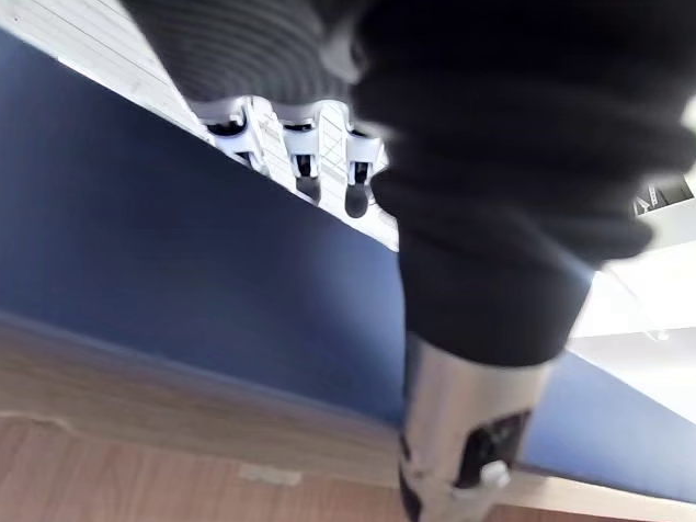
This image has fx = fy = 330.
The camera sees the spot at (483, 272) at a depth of 0.06 m.
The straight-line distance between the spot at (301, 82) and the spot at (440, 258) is 0.07 m.
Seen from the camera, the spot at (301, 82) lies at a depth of 0.10 m.
